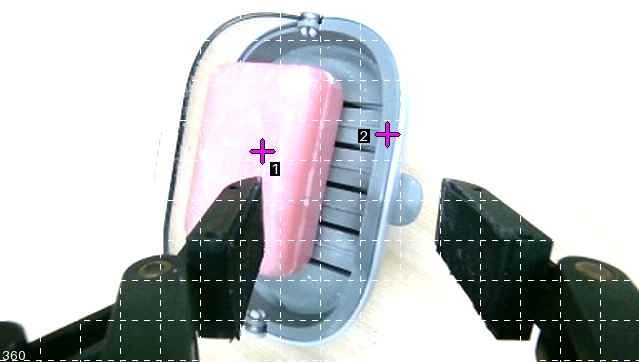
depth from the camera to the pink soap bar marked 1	145 mm.
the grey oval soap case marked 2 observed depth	137 mm.
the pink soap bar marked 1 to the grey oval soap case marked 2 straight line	51 mm.
